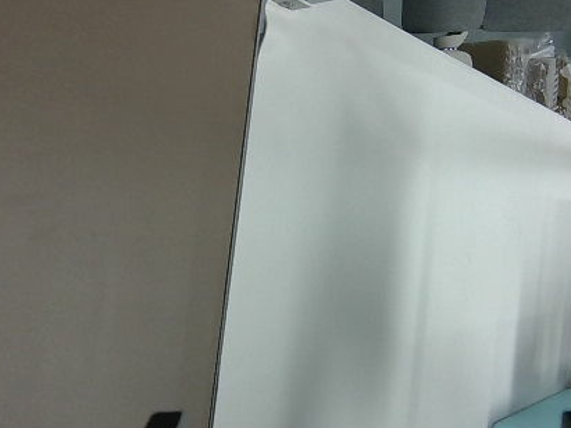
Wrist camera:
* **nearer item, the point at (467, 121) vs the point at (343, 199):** the point at (343, 199)
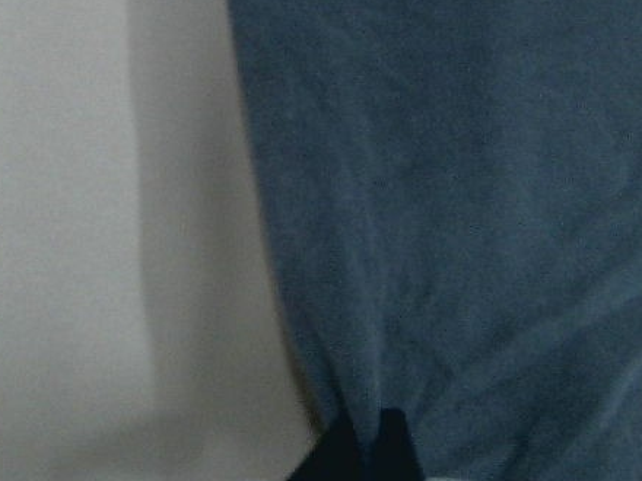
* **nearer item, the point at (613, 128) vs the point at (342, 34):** the point at (342, 34)
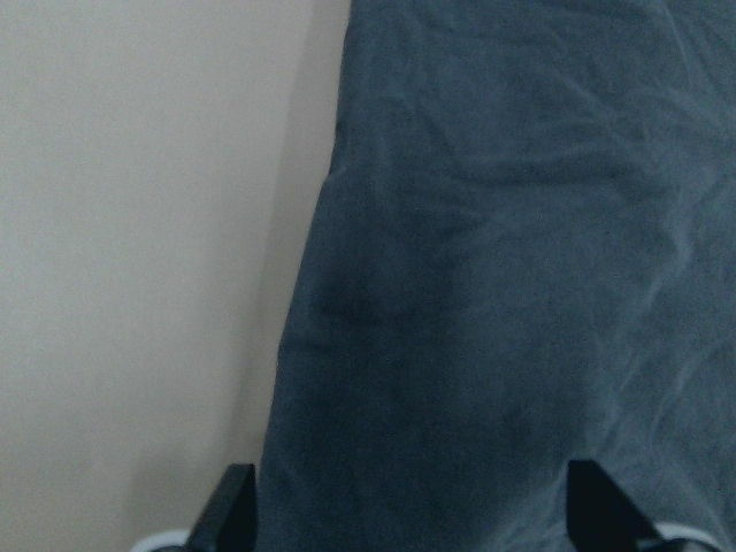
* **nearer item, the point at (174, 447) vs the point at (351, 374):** the point at (174, 447)
